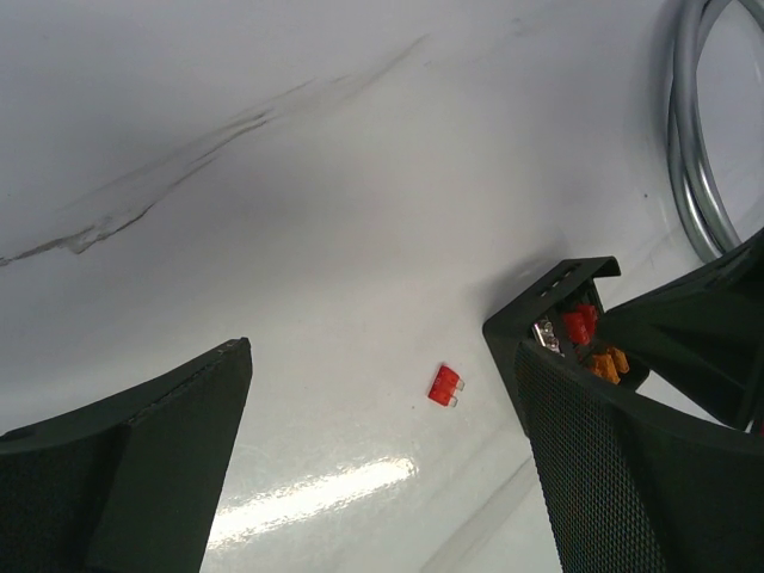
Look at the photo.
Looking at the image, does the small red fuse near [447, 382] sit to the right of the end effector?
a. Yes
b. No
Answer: a
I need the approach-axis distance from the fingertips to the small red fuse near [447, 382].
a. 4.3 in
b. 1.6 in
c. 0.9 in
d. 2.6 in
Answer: b
